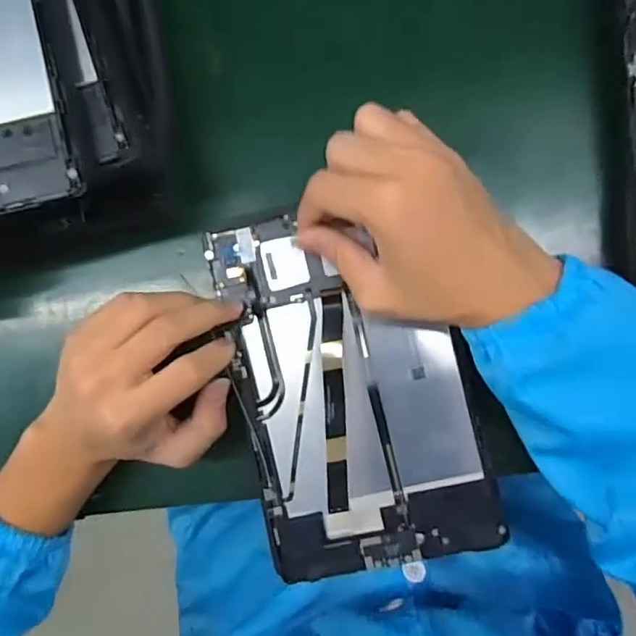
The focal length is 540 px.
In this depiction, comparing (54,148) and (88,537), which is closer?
(54,148)

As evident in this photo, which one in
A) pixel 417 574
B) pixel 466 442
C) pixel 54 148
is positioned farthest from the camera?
pixel 417 574

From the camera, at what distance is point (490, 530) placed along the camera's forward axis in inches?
13.61

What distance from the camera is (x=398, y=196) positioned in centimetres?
27.8

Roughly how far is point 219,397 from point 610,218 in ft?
0.933

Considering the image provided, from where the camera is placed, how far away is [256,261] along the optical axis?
36.3cm

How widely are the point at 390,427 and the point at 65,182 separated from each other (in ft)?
0.785

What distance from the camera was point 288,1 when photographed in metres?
0.457

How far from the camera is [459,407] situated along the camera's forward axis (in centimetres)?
35.0

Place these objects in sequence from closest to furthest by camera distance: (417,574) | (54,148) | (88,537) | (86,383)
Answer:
(54,148), (86,383), (417,574), (88,537)

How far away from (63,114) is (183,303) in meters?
0.123

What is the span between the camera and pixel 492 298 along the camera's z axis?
0.294 meters

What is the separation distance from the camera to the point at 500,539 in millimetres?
344

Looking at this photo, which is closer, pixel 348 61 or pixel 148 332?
pixel 148 332

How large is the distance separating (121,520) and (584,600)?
0.454m

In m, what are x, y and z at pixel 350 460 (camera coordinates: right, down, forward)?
(0.021, 0.094, 0.360)

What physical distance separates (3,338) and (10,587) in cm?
16.9

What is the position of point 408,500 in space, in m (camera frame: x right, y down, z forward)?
(0.059, 0.119, 0.353)

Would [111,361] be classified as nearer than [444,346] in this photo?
Yes

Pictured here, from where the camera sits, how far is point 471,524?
34.8 centimetres

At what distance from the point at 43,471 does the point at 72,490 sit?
0.024 m

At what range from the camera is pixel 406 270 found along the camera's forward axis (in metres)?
0.293

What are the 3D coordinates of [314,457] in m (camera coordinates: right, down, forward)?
(-0.002, 0.093, 0.362)
